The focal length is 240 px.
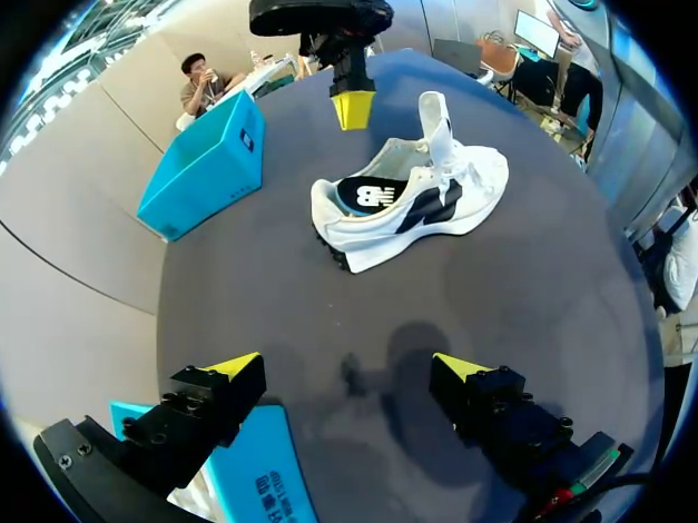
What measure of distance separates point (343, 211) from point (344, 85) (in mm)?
132

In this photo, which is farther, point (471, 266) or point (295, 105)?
point (295, 105)

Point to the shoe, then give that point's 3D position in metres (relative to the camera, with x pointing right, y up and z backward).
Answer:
(413,200), at (0.066, 0.063, -0.231)

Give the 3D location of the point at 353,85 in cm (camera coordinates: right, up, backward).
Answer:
(0.4, 14.5, -15.3)

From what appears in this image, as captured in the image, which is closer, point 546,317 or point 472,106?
point 546,317

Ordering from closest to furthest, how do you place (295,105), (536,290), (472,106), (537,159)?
(536,290), (537,159), (472,106), (295,105)

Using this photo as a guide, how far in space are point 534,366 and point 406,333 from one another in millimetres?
171

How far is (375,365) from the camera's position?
0.253m

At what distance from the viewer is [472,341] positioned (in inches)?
9.15

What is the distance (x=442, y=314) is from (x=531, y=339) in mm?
123

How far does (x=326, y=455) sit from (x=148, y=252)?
194.2 cm

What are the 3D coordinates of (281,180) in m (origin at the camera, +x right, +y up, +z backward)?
(-0.137, 0.164, -0.444)

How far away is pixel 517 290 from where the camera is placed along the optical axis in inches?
9.33

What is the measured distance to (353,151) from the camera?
421 mm

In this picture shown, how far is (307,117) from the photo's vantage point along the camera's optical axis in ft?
1.788

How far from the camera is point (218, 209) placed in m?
0.466

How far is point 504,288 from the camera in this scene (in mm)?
244

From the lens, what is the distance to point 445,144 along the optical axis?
19.3 cm
